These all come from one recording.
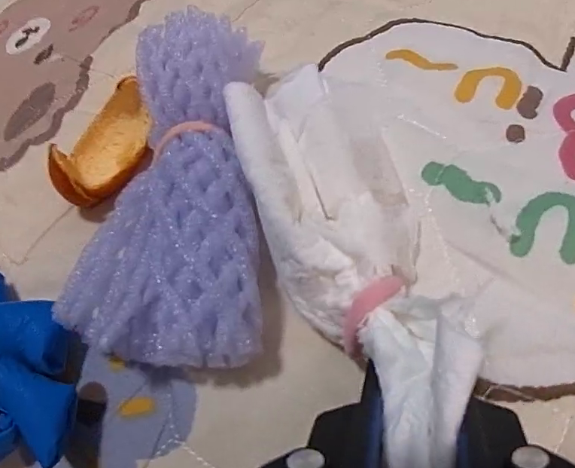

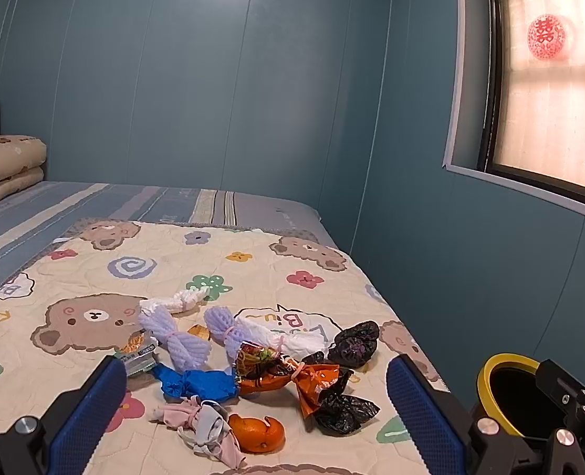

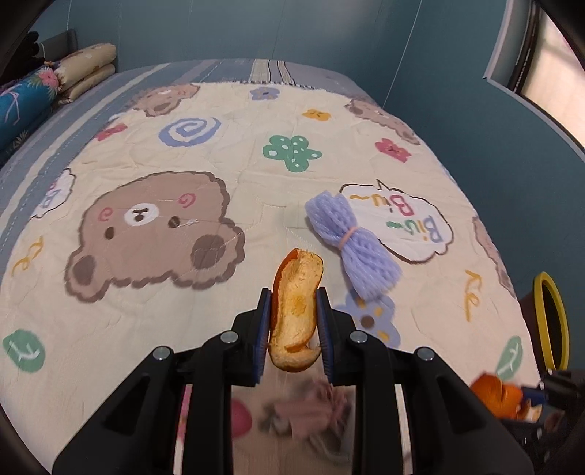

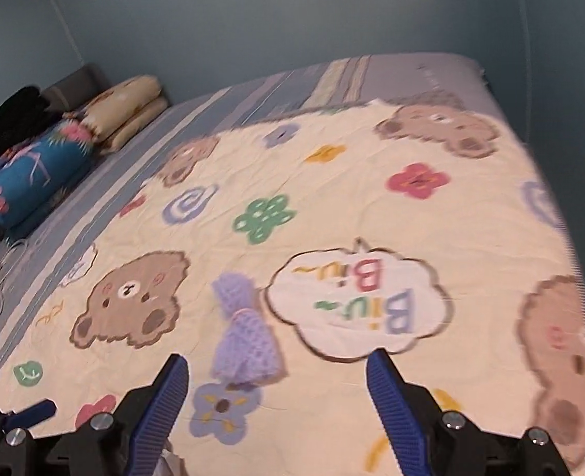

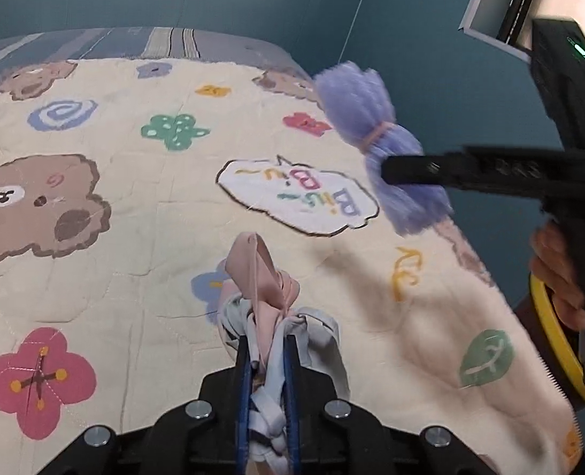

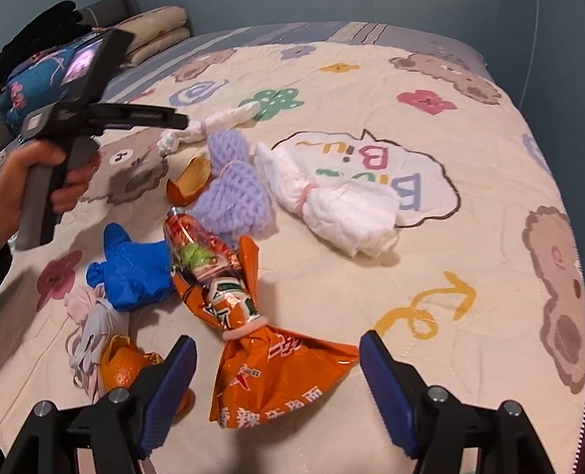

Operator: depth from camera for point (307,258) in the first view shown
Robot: About 12 cm.
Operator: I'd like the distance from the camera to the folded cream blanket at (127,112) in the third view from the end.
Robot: About 152 cm.
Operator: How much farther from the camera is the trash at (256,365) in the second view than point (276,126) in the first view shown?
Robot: 24 cm.
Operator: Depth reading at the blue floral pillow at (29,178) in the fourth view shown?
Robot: About 100 cm.
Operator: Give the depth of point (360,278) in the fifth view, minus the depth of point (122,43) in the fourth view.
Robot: -131 cm.
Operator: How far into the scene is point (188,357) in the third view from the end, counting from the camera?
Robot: About 33 cm.
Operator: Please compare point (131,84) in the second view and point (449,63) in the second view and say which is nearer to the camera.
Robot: Point (449,63) in the second view.
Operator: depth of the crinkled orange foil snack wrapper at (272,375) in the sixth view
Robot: About 12 cm.
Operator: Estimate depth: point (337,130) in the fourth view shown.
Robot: About 58 cm.
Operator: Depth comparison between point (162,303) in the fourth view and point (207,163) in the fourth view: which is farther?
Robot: Point (207,163) in the fourth view.
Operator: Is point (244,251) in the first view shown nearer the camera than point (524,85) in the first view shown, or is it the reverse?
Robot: Point (244,251) in the first view shown.
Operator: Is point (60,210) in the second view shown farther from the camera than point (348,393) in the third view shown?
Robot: Yes.
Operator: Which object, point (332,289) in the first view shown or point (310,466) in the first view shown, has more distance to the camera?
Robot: Point (332,289) in the first view shown.
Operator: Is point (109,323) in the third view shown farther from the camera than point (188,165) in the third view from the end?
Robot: No.
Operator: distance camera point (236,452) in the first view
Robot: About 12 cm.
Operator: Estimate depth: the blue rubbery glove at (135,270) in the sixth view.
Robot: About 19 cm.
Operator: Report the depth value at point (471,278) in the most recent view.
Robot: About 17 cm.
